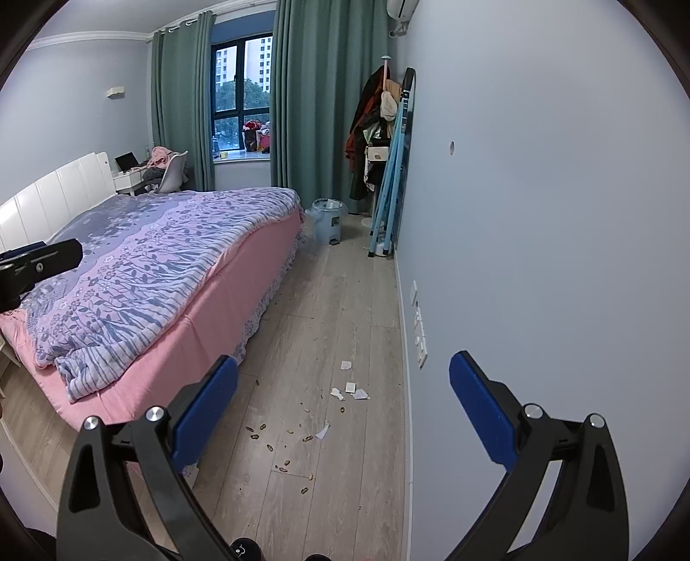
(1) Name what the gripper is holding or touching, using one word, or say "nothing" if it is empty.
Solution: Nothing
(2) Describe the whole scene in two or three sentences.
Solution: A bed with a pink sheet and a purple and blue patterned quilt stands on the left of a room with pale walls, and green curtains hang beside a window at the far end. A bin with a plastic liner, a rack of clothes and a folded light blue frame stand near the far right corner. White scraps and small brown bits lie on the floor between the bed and the right-hand wall.
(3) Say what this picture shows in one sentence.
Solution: A bedroom with a bed on the left, a curtained window at the back, and small litter scattered on the wood-look floor, seen past a pair of open gripper jaws.
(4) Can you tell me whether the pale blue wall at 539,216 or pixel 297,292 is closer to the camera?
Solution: The pale blue wall at 539,216
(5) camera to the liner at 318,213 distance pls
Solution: 192 cm
